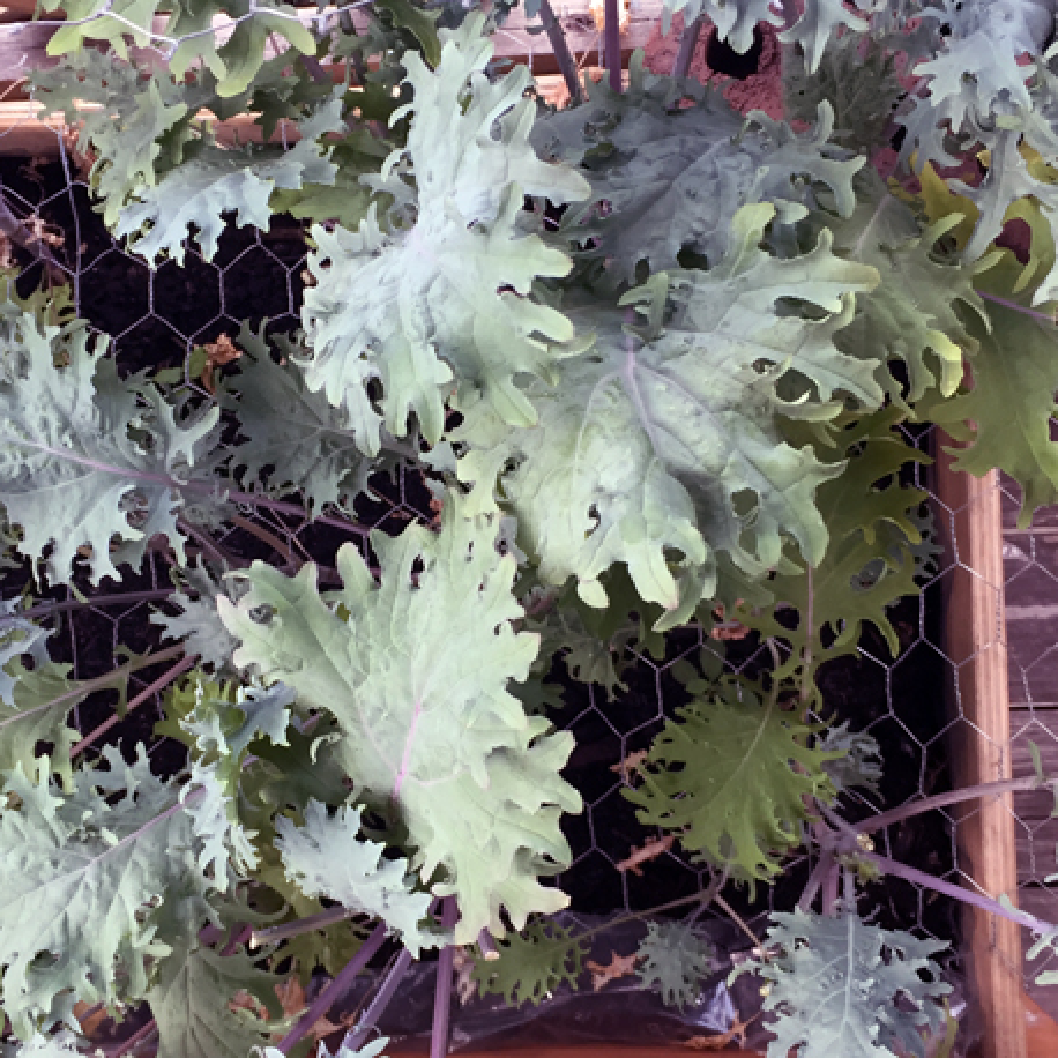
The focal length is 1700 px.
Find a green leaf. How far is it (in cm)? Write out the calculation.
Position in the image: (428, 705)
Edges: (345, 548), (539, 909)
Size in the image = √((539 - 345)² + (909 - 548)²) = 410 px
True size ≈ 19.1 cm
Depth = focal length · true size / size in the image = 1700 · 19.1 / 410 = 79.2 cm
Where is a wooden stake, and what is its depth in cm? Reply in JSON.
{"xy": [982, 756], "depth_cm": 116.6}
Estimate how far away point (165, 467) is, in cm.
92.3
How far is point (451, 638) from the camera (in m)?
0.777
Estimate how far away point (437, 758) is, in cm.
79.7
